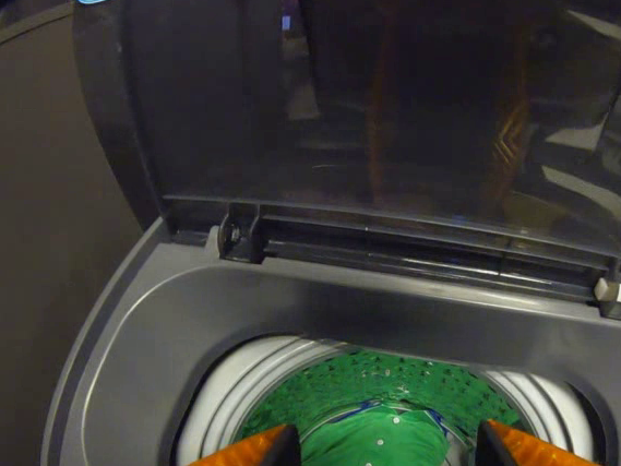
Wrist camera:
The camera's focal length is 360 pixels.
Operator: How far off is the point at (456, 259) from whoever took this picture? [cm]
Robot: 20
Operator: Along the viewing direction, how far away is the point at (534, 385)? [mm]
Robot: 188
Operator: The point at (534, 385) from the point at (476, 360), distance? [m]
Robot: 0.05
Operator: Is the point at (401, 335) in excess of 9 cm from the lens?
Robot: yes
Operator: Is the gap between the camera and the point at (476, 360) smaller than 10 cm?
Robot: no
